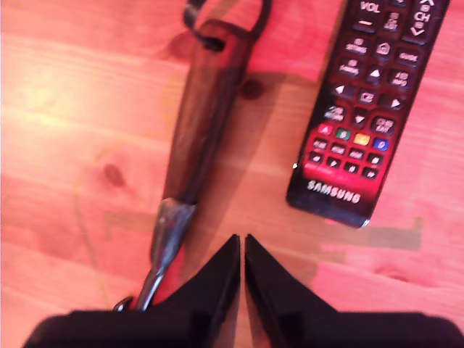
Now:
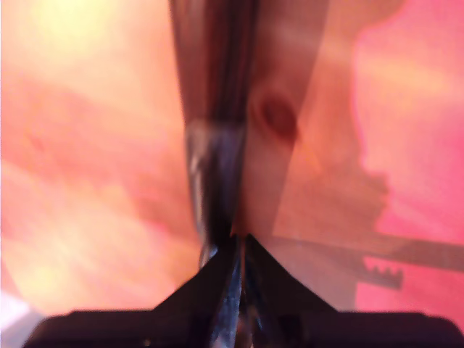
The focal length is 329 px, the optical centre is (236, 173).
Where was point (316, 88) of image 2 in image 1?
[130, 156]
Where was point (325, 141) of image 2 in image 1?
[140, 184]
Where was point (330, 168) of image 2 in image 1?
[145, 199]
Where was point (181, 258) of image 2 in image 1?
[69, 274]
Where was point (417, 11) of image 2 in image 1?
[166, 117]
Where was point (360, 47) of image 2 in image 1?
[146, 135]
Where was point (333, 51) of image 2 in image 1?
[134, 137]
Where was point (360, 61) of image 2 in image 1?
[147, 142]
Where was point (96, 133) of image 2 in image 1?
[13, 196]
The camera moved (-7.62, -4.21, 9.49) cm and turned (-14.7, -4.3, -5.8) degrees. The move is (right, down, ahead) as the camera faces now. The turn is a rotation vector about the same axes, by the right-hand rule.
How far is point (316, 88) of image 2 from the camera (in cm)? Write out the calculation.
Same point in image 1: (130, 156)
Lens distortion: small
Without the rotation = (130, 156) rotated by (14.7, 4.3, 5.8) degrees = (159, 60)
Shift in x = 159 - 316 = -157 px
Pixels from centre = 159 - 236 = -77 px
Depth = (focal length × move right - pixels from centre × move ahead) / shift = (329 × (-7.62) - (-77) × 9.49) / (-157) = (-2506.98 - (-730.73)) / (-157) = -1776.25 / (-157) = 11.3 cm
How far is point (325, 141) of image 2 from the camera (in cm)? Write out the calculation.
Same point in image 1: (140, 184)
Lens distortion: small
Without the rotation = (140, 184) rotated by (14.7, 4.3, 5.8) degrees = (168, 90)
Shift in x = 168 - 325 = -157 px
Pixels from centre = 168 - 236 = -68 px
Depth = (focal length × move right - pixels from centre × move ahead) / shift = (329 × (-7.62) - (-68) × 9.49) / (-157) = (-2506.98 - (-645.32)) / (-157) = -1861.66 / (-157) = 11.9 cm
